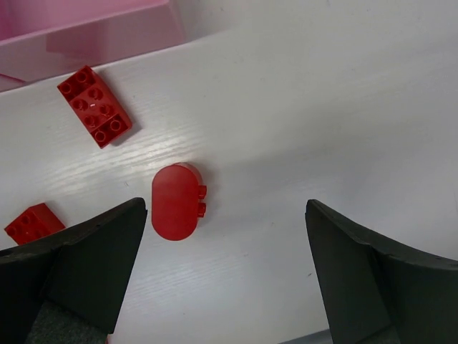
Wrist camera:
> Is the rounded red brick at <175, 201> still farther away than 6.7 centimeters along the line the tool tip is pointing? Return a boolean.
False
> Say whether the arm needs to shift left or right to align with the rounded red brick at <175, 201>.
The answer is left.
